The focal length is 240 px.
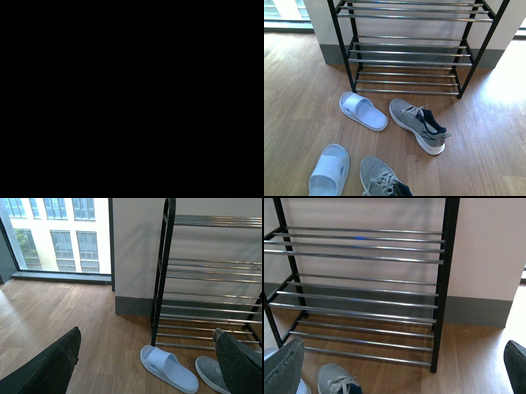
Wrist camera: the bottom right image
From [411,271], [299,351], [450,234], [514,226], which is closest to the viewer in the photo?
[299,351]

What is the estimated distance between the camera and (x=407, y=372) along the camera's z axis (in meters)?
0.742

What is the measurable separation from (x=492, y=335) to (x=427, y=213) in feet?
1.620

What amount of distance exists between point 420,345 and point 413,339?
1.31 inches

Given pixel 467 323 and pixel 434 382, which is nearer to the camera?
pixel 434 382

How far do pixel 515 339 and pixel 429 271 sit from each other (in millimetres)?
388

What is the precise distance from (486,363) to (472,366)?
47 millimetres

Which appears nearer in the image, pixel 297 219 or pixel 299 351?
pixel 299 351

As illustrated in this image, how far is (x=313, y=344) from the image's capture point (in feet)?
2.662

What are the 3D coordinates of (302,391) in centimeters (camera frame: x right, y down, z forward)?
(-25.4, 26.3, 65.6)

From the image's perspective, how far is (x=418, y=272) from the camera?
0.802 meters

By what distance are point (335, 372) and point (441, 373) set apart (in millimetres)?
315

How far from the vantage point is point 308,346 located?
2.643 ft

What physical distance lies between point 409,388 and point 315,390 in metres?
0.269

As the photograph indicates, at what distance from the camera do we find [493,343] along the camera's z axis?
0.838m

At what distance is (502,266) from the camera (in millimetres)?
742

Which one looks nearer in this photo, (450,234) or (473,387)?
(450,234)

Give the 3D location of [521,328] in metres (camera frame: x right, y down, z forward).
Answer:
(0.460, 0.117, 0.900)

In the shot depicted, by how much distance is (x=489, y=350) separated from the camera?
31.90 inches

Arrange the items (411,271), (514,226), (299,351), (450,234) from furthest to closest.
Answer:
(411,271), (514,226), (450,234), (299,351)

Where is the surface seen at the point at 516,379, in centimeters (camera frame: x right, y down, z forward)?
(4.6, 3.2, 9.3)

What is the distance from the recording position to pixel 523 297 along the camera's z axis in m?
1.070

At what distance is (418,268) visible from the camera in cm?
78.9
